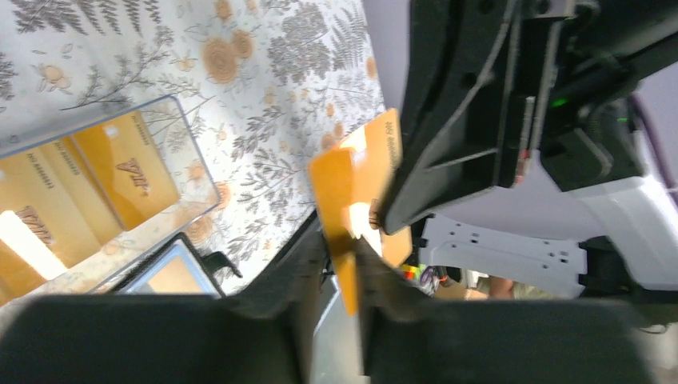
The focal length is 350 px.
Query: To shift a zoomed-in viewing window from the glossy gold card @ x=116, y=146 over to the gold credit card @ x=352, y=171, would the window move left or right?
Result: Right
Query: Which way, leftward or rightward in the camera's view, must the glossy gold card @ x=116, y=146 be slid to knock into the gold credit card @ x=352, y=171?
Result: Rightward
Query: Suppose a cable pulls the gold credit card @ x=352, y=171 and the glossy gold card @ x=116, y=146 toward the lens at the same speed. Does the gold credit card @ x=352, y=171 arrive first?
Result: Yes
